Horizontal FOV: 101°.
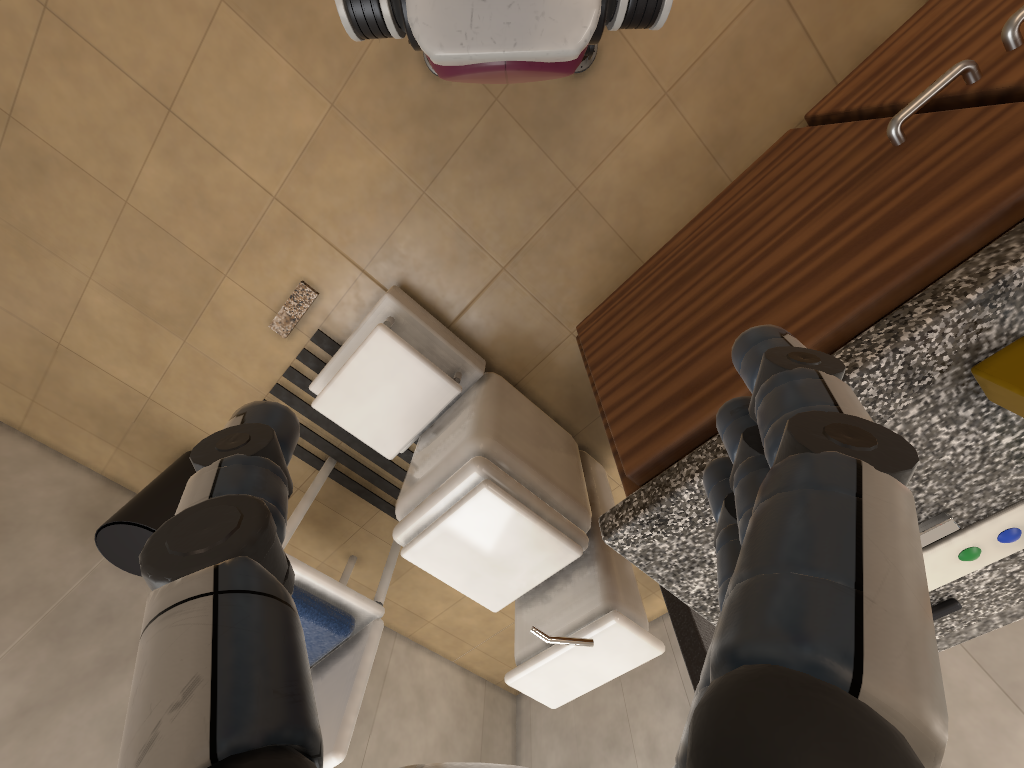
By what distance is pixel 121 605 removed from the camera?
1.46m

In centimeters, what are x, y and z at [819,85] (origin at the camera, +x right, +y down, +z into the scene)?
(76.2, -74.0, 105.1)

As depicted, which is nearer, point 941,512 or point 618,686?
point 941,512

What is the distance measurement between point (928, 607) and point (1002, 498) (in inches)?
30.96

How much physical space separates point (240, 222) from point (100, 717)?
5.012 ft

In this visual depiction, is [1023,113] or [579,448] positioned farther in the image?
[579,448]

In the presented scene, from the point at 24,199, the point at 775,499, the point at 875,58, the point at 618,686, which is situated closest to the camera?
the point at 775,499

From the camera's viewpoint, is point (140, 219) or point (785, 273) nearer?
point (785, 273)

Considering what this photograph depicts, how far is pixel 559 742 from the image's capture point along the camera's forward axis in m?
2.00

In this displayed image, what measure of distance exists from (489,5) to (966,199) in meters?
0.65

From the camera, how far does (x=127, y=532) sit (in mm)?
1301

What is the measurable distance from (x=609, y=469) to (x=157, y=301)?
162.5 cm

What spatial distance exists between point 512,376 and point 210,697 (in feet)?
4.55

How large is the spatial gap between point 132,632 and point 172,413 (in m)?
0.74

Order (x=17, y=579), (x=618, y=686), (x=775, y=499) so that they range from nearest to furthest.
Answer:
(x=775, y=499) → (x=17, y=579) → (x=618, y=686)

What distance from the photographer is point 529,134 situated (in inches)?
43.68

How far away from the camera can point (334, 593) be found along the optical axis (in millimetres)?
1277

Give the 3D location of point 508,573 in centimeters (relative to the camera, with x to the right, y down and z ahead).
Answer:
(-0.9, 49.3, 110.3)

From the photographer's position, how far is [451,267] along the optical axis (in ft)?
4.18

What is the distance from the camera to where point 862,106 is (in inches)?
33.02

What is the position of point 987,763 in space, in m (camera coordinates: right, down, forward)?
(1.222, 0.975, 1.090)

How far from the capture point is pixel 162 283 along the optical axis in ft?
4.29

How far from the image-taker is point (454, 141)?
112.0cm
